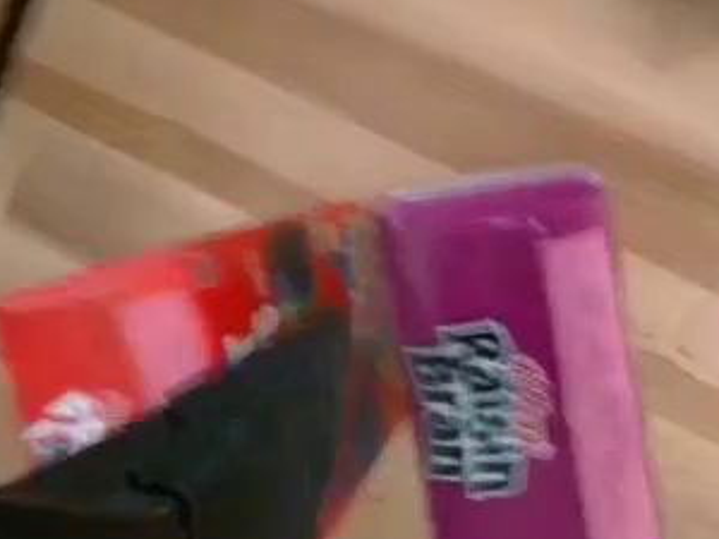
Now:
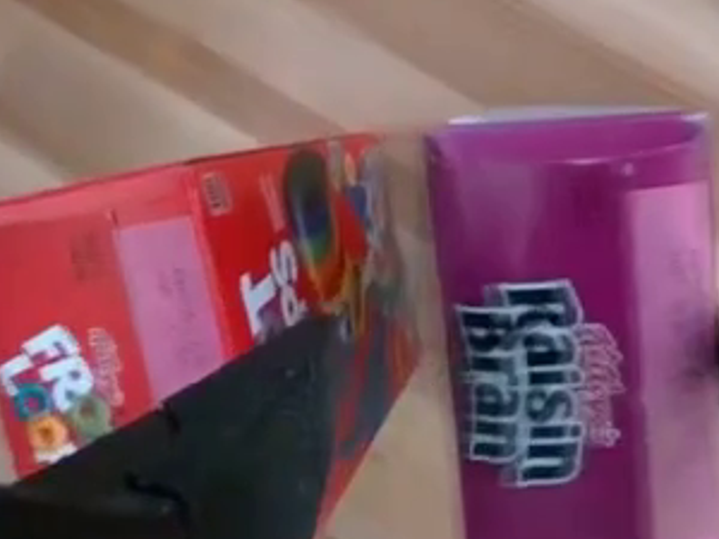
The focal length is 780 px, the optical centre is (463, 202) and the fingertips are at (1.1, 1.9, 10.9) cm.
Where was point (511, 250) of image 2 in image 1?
[449, 298]
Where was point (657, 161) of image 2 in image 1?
[565, 217]
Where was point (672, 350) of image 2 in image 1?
[591, 375]
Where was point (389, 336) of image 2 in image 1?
[377, 385]
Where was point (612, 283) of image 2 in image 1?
[537, 321]
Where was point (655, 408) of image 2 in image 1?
[582, 425]
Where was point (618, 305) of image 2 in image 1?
[544, 339]
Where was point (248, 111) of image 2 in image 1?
[240, 190]
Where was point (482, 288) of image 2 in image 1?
[426, 332]
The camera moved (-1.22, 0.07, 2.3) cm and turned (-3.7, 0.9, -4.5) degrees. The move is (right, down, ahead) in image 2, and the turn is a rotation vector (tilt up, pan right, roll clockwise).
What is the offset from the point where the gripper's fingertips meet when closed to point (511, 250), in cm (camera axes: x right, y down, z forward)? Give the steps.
Same point in image 1: (449, 298)
Lens distortion: small
Corrected for the turn = (449, 298) rotated by (3.7, -0.9, 4.5) degrees = (431, 245)
Disparity in x = 431 - 511 = -80 px
Pixels from centre = 431 - 463 = -32 px
Depth = (focal length · move right - pixels from centre · move ahead) / disparity = (780 · (-1.22) - (-32) · 2.3) / (-80) = (-951.6 - (-73.6)) / (-80) = -878 / (-80) = 11.0 cm
Right of the camera = (x - centre x) · depth / focal length = (511 - 463) · 11.0 / 780 = 0.7 cm
Down from the camera = (y - centre y) · depth / focal length = (250 - 202) · 11.0 / 780 = 0.7 cm
From the fingertips = (right, down, depth) - fingertips = (0.7, 0.7, 11.0) - (1.1, 1.9, 10.9) = (-0.4, -1.2, 0.1) cm
Between the fingers? maybe
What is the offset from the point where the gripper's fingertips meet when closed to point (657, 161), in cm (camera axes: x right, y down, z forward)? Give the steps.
Same point in image 1: (565, 217)
Lens distortion: small
Corrected for the turn = (565, 217) rotated by (3.7, -0.9, 4.5) degrees = (553, 174)
Disparity in x = 553 - 657 = -104 px
Pixels from centre = 553 - 463 = 90 px
Depth = (focal length · move right - pixels from centre · move ahead) / disparity = (780 · (-1.22) - 90 · 2.3) / (-104) = (-951.6 - 207) / (-104) = -1158.6 / (-104) = 11.1 cm
Right of the camera = (x - centre x) · depth / focal length = (657 - 463) · 11.1 / 780 = 2.8 cm
Down from the camera = (y - centre y) · depth / focal length = (161 - 202) · 11.1 / 780 = -0.6 cm
From the fingertips = (right, down, depth) - fingertips = (2.8, -0.6, 11.1) - (1.1, 1.9, 10.9) = (1.7, -2.5, 0.2) cm
Between the fingers? no
